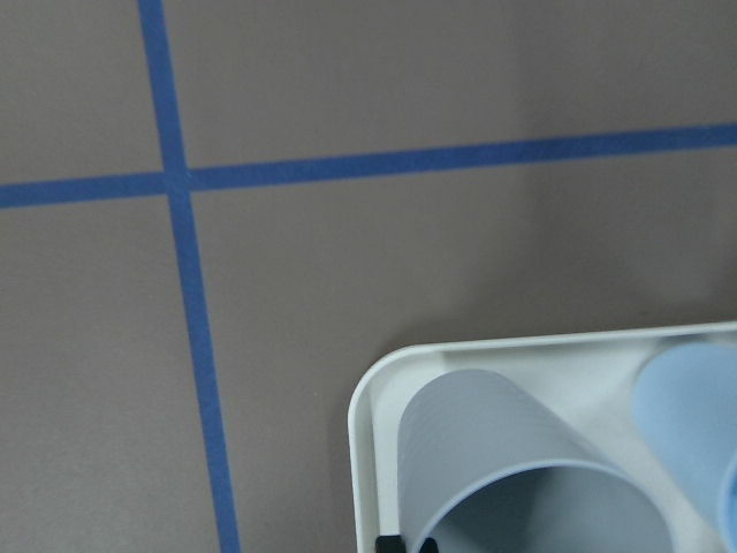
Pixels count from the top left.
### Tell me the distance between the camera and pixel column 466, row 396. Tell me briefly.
The depth of pixel column 466, row 396 is 19.6 cm.

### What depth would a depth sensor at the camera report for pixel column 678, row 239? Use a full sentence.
By my estimate, pixel column 678, row 239 is 24.6 cm from the camera.

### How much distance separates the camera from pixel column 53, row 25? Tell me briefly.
Pixel column 53, row 25 sits 21.9 cm from the camera.

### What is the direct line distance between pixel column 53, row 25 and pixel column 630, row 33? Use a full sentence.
A straight line from pixel column 53, row 25 to pixel column 630, row 33 would be 24.2 cm long.

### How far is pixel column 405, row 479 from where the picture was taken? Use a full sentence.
Pixel column 405, row 479 lies at roughly 17.9 cm from the camera.

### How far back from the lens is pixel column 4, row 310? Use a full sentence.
The image puts pixel column 4, row 310 at a depth of 24.0 cm.

